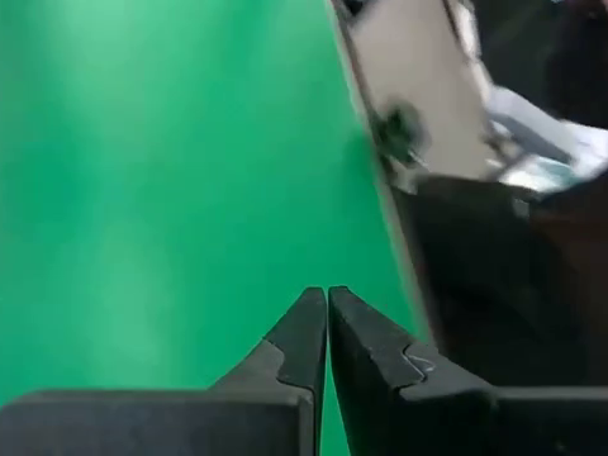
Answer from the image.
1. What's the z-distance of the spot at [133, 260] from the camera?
28.3 cm
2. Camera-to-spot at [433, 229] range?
44.3 cm
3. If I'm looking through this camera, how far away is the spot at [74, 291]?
25.7 cm
